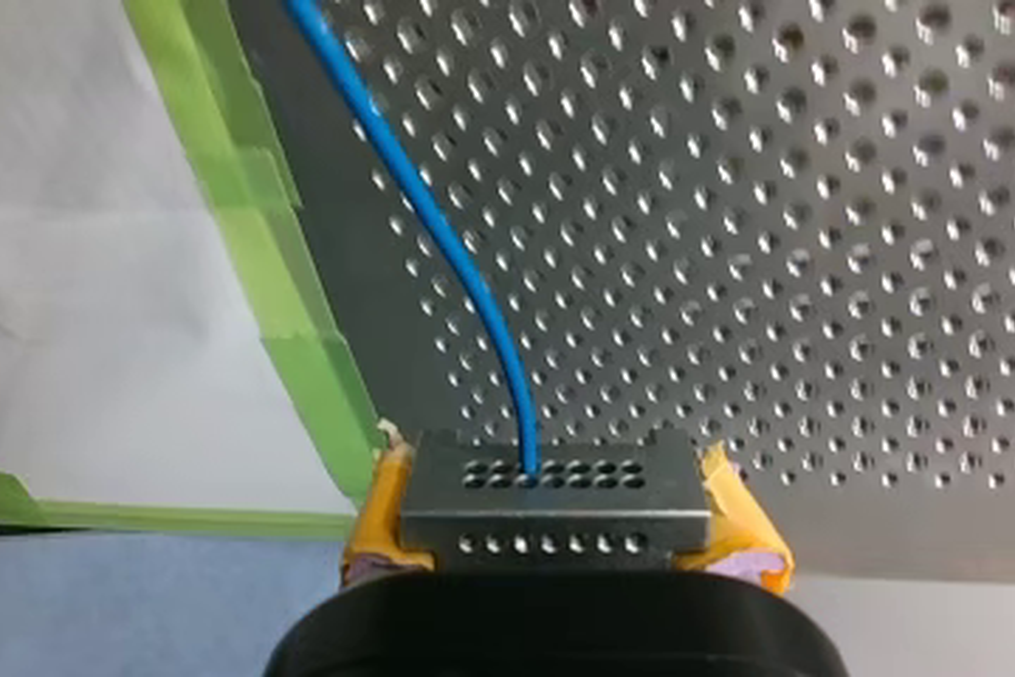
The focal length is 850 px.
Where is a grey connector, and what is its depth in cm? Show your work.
Pixel: (559, 489)
Edges: (401, 499), (706, 499)
Span in the image = 706 - 401 = 305 px
True span ~ 4.4 cm
Distance = focal length * true span / span in the image = 850 * 4.4 / 305 = 12.3 cm
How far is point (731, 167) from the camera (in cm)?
29.1
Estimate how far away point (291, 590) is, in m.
0.54
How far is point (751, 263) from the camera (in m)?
0.31
